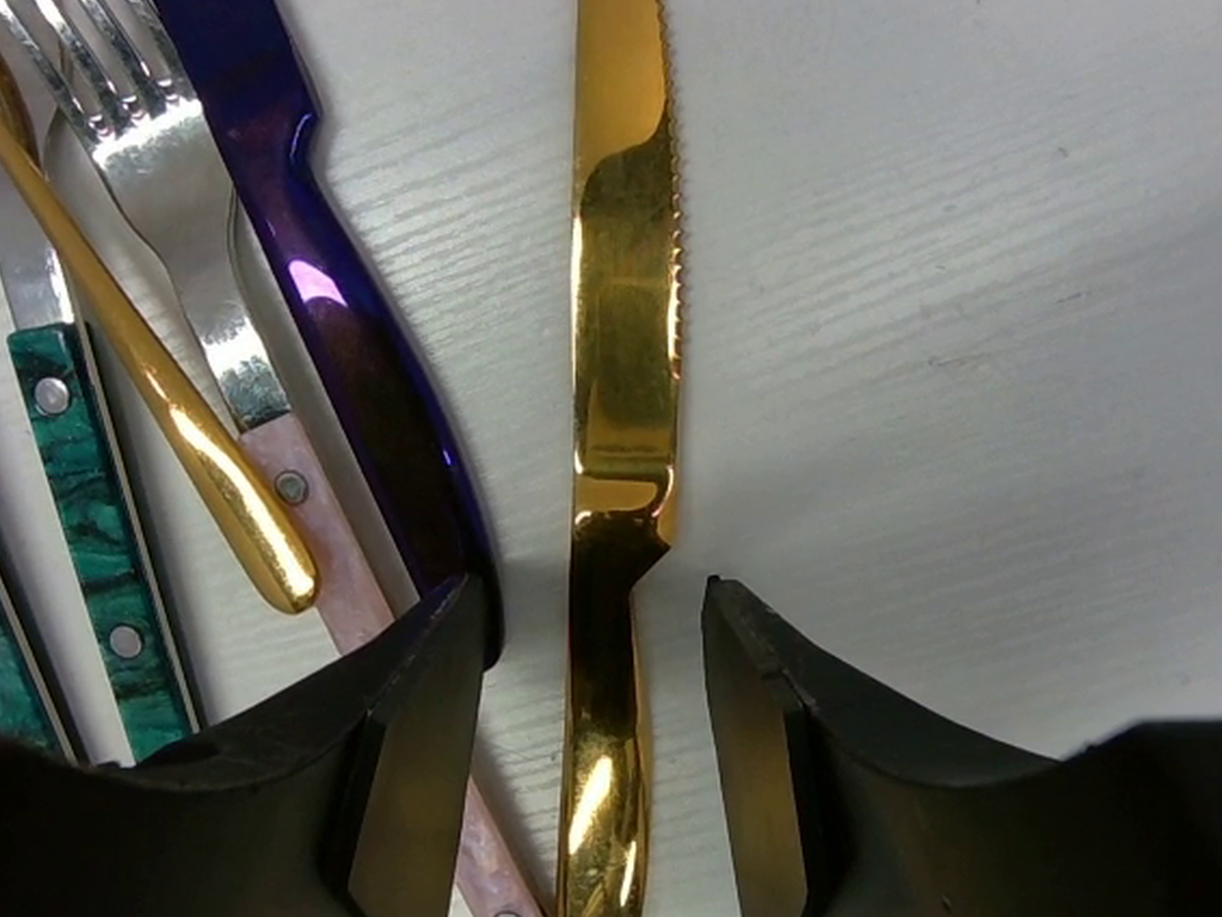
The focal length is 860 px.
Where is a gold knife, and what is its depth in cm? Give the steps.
Location: (626, 256)
Edge pixels: (573, 481), (673, 483)
Size in pixels = sqrt((673 - 573)^2 + (483 - 481)^2) = 100 px
Real size: about 1.7 cm
Distance = focal length * real size / size in pixels = 860 * 1.7 / 100 = 14.6 cm
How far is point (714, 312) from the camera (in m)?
0.15
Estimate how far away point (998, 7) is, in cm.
13.6
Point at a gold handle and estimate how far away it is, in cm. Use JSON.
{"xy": [275, 556], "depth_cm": 14.5}
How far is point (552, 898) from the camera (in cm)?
16.6
